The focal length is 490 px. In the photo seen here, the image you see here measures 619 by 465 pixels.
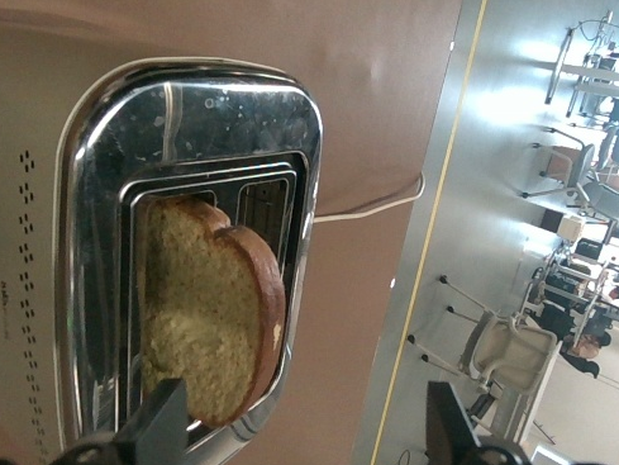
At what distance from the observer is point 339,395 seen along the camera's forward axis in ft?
2.887

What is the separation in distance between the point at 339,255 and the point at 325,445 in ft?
1.312

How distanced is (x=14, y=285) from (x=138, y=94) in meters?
0.108

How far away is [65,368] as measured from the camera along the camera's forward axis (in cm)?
21.7

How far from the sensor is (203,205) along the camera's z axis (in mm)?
235

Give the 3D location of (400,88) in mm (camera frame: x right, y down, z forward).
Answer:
(132, -208, 695)

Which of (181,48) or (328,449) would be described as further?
(328,449)

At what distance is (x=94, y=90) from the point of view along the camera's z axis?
18.9 centimetres

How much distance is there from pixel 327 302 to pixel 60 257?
0.555m

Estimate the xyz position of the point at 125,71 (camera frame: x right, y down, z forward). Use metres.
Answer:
(-0.071, -0.063, 0.194)

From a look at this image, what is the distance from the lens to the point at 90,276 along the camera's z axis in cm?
20.4

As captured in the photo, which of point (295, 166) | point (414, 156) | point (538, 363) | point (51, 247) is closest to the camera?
point (51, 247)

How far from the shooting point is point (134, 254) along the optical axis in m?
0.214

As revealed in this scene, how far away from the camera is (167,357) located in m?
0.249

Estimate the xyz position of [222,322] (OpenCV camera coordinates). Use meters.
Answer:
(-0.039, 0.040, 0.225)

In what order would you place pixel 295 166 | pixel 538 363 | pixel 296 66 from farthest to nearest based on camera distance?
pixel 538 363
pixel 296 66
pixel 295 166

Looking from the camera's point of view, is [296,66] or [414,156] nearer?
[296,66]

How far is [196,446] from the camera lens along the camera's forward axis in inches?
11.43

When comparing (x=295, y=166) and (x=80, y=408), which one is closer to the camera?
(x=80, y=408)

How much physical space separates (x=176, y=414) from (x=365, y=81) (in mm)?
544

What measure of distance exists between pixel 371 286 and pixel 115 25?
0.588 metres

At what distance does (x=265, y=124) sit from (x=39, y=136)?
0.099 m

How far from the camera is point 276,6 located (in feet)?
1.534
